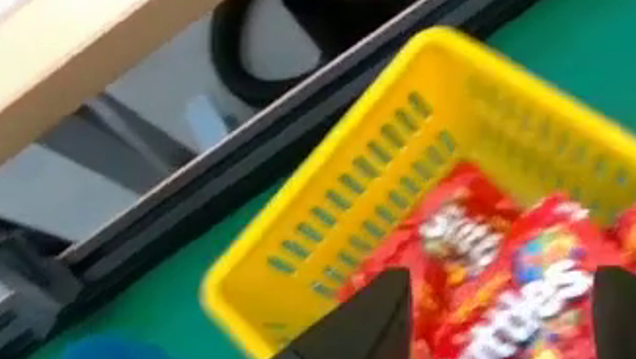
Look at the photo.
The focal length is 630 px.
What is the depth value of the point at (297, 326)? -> 221mm
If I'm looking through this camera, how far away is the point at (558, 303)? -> 160mm
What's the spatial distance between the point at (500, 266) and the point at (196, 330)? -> 141mm
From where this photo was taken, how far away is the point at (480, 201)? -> 221mm
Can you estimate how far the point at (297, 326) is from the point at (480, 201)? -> 78mm
